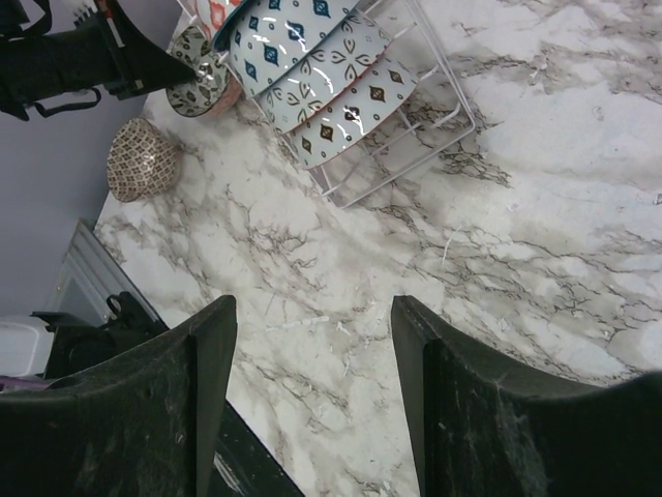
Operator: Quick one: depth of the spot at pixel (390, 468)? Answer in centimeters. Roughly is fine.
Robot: 38 centimeters
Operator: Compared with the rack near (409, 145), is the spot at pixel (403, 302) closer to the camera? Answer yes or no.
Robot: yes
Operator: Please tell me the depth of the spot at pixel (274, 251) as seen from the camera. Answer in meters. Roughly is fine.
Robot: 0.48 meters
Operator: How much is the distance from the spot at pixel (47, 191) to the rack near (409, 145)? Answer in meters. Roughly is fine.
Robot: 0.60 meters
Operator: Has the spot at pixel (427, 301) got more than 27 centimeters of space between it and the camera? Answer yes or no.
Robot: yes
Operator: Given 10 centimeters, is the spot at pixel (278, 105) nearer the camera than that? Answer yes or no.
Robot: no
